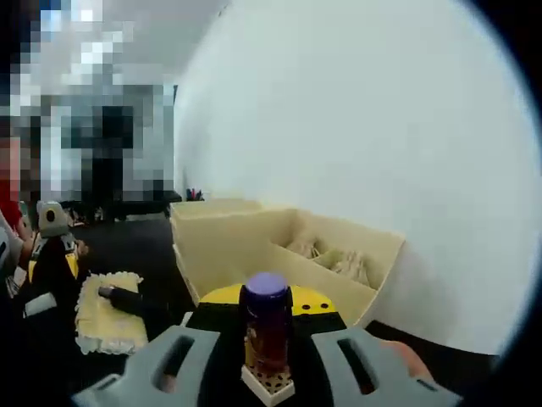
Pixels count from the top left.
Give the depth of the purple bottle seen at (267, 335) relative to the camera. Answer in centimeters.
9.7
Where along the depth axis is the drawer seen at (332, 254), counting from the camera? Answer in centimeters.
25.0
what is distance of the spot at pixel (212, 283) to the camera
Answer in centimeters.
25.6
What's the distance to the spot at pixel (344, 137) from the camera position? Answer in centimeters.
26.2
How far off is the spot at pixel (242, 131) from the drawer seen at (332, 254)? Answer in centimeters.
43.9
Check whether the spot at pixel (242, 131) lies at a greater depth than the spot at pixel (146, 97).
No.
